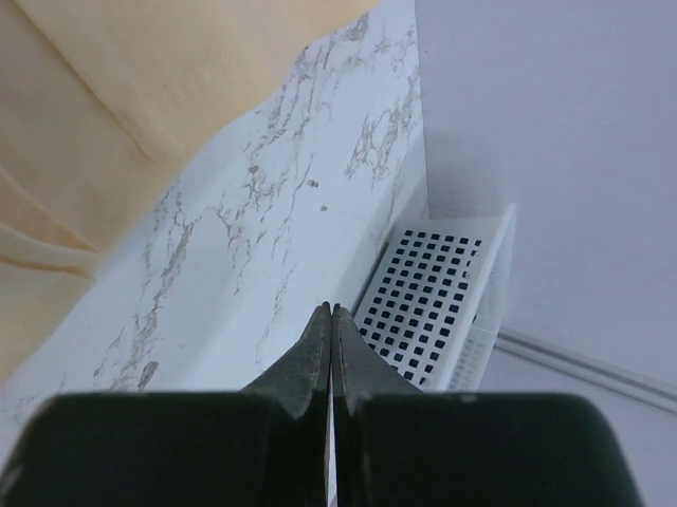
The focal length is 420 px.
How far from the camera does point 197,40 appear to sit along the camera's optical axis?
0.14 m

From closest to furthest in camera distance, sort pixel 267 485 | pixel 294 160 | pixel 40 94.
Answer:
pixel 267 485
pixel 40 94
pixel 294 160

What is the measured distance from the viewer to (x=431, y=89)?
0.37m

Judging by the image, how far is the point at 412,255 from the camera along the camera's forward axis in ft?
1.24

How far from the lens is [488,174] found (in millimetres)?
411

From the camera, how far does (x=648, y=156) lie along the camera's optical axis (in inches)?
12.26

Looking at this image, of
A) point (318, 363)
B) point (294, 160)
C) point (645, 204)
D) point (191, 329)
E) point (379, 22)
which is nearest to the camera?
point (318, 363)

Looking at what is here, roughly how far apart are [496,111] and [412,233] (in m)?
0.13

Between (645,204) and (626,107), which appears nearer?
(626,107)

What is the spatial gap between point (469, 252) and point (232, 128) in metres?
0.23

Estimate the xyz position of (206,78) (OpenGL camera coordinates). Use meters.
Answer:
(-0.047, 0.064, -0.150)

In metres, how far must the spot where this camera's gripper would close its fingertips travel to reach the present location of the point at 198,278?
0.09

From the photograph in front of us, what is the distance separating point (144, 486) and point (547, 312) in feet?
1.92

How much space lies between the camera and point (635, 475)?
1.674ft

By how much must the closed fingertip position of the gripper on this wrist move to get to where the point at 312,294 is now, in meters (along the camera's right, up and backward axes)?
(-0.016, -0.009, -0.160)

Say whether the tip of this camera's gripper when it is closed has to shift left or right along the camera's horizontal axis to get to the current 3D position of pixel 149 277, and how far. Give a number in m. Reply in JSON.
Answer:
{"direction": "left", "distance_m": 0.078}

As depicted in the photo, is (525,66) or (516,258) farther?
(516,258)

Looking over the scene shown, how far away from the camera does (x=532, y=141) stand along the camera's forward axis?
1.165 ft

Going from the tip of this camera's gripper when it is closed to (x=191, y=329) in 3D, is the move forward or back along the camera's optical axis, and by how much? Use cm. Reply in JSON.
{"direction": "forward", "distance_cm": 5.9}

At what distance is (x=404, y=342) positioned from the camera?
1.093ft

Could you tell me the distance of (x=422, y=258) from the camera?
368 millimetres

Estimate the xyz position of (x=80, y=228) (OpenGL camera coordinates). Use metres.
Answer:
(-0.087, 0.009, -0.139)

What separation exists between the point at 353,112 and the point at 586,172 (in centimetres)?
21.4

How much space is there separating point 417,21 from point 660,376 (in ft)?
1.68

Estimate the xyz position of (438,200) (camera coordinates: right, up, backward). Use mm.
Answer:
(118, 63, -480)

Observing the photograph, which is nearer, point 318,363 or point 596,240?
point 318,363

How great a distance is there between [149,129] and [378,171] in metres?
0.22
